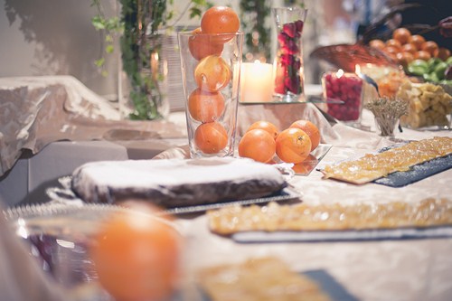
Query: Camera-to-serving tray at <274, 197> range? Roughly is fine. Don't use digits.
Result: Five feet
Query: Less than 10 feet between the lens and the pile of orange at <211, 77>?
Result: Yes
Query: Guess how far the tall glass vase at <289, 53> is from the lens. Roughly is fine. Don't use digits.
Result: Seven feet
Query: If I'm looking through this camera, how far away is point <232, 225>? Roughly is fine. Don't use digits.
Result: Four feet
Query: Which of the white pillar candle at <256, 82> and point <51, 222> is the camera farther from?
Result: The white pillar candle at <256, 82>
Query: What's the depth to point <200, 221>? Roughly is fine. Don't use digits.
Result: Five feet
